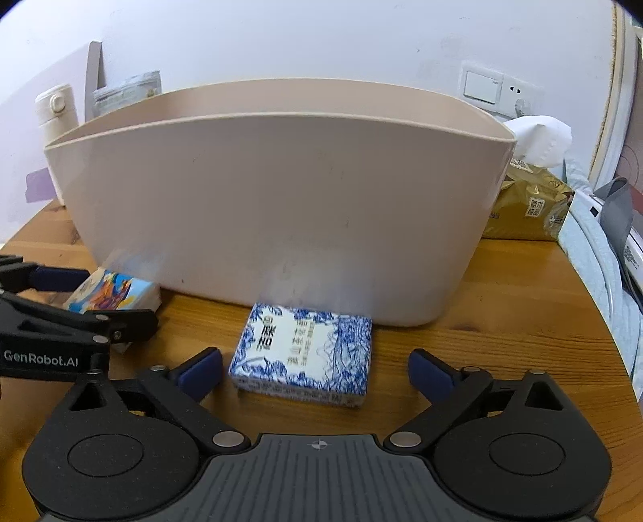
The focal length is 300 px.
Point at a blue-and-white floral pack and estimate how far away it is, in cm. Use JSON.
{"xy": [302, 354], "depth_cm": 13.6}
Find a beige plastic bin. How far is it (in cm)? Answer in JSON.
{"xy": [347, 196], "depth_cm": 10.5}
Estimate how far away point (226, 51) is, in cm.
43.8
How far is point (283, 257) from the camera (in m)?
0.13
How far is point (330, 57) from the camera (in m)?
0.44
